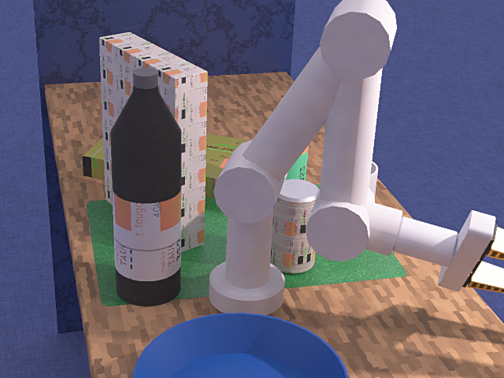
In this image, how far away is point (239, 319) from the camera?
1063 mm

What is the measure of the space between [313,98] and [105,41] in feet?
1.333

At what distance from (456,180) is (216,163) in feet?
5.629

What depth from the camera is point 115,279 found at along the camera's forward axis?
119.9cm

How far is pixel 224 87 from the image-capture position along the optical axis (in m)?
1.867

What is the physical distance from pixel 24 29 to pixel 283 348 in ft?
11.631

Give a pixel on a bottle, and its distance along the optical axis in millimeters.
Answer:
[146,195], 1069 millimeters

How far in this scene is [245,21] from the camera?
1.892 metres

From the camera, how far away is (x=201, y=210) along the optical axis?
126.0 centimetres

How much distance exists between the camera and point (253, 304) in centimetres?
111.7

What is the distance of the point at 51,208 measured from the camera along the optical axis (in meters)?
1.975

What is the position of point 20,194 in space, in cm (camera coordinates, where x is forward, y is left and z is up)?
(276.5, 73.7, -1.6)

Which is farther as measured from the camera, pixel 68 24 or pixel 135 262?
pixel 68 24

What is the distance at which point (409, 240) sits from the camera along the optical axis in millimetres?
1055

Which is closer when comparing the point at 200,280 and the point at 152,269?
the point at 152,269

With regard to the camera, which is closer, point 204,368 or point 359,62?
point 359,62

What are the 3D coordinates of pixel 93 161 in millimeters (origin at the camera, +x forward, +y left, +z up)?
(1452, 266, 46)

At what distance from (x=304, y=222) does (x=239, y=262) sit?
0.125 metres
